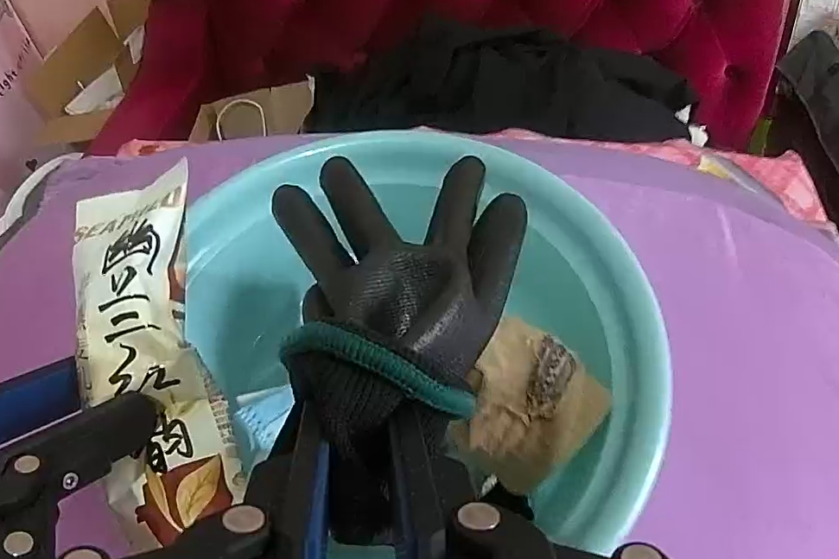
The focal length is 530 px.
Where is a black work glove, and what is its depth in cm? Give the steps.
Pixel: (422, 308)
Edges: (283, 355), (488, 339)
Size in the image = √((488 − 283)² + (355 − 339)²) = 206 px
Actual size ≈ 5.3 cm
Depth = focal length × actual size ÷ size in the image = 530 × 5.3 ÷ 206 = 13.6 cm
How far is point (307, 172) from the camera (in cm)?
30.7
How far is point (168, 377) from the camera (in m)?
0.158
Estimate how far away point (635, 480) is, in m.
0.173
